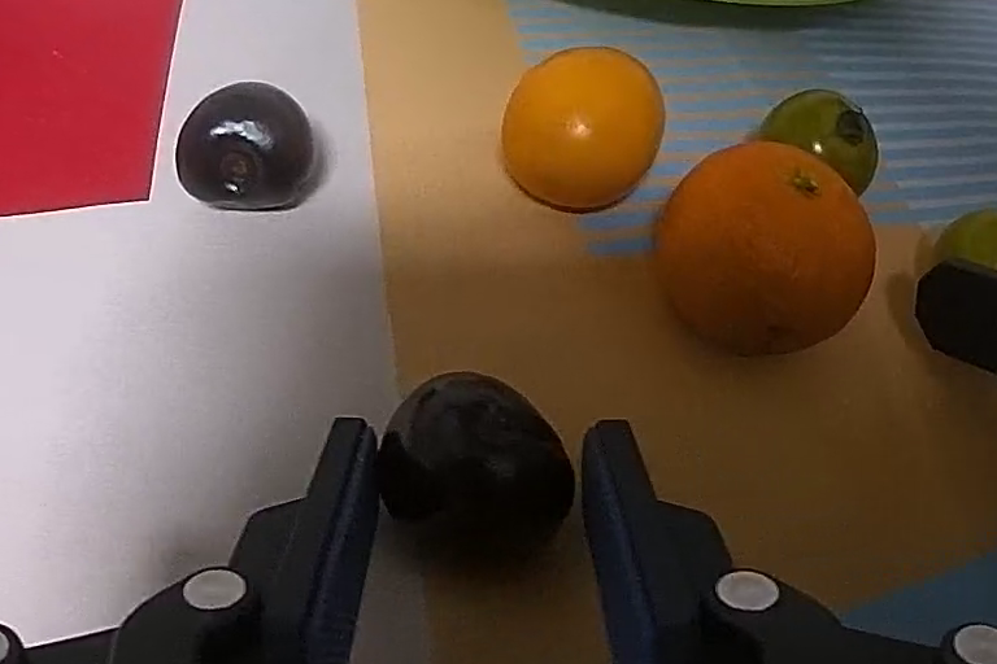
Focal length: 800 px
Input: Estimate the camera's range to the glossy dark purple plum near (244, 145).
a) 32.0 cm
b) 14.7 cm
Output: b) 14.7 cm
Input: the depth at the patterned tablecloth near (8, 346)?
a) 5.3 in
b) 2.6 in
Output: a) 5.3 in
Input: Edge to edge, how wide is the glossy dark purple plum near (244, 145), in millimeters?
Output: 29 mm
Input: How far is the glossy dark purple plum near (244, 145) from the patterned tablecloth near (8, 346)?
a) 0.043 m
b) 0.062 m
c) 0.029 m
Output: b) 0.062 m
